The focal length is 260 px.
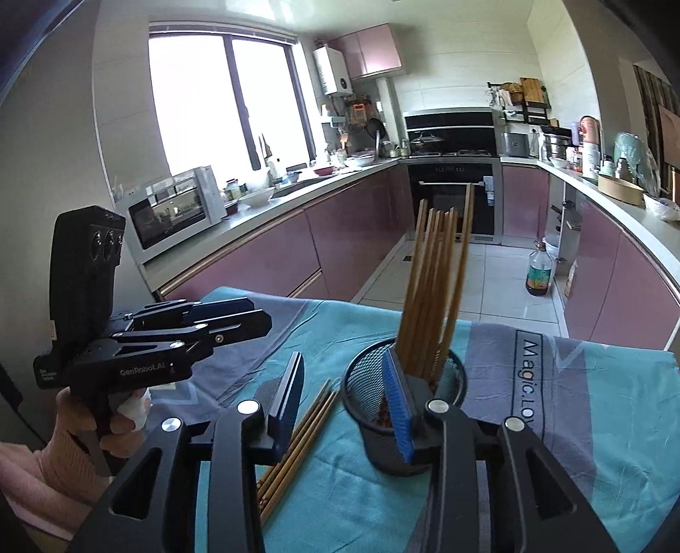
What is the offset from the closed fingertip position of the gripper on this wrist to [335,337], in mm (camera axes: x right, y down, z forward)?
(-10, 22, 231)

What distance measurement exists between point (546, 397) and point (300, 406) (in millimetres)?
273

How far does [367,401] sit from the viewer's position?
20.0 centimetres

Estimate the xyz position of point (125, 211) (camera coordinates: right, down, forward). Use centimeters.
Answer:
(-70.1, -27.2, 59.8)

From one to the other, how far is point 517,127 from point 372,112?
58.45 inches

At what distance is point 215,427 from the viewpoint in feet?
0.215

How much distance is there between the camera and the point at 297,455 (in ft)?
0.712

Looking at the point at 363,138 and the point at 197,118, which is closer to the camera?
the point at 197,118

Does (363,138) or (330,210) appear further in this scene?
(363,138)

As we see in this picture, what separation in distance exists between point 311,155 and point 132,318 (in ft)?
7.728

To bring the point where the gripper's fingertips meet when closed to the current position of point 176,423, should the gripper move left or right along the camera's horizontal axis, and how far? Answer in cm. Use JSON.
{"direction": "left", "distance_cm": 5.4}

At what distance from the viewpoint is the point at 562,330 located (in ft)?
3.316

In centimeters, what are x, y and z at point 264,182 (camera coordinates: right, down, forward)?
(-47.1, -68.2, 143.7)

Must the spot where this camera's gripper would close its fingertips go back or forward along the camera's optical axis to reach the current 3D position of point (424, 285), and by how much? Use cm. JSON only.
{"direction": "forward", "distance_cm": 5.6}

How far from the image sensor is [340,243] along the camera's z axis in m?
1.394

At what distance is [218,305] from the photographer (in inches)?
7.68

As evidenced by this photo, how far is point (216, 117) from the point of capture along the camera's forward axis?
1242mm

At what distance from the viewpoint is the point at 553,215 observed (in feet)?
4.287

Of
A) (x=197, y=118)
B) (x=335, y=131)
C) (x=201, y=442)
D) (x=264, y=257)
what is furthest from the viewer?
(x=335, y=131)

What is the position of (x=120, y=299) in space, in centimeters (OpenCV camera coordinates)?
(-49.8, 1.0, 43.3)

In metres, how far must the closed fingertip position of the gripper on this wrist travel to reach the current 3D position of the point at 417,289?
0.089

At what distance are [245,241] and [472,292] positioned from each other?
1.361m

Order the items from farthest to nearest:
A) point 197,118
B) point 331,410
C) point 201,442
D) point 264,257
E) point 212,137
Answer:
point 212,137 → point 197,118 → point 264,257 → point 331,410 → point 201,442

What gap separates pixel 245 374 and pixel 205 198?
0.753 m

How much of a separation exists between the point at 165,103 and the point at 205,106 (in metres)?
0.294

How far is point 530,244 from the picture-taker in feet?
5.839

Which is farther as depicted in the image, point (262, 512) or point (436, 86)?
point (436, 86)
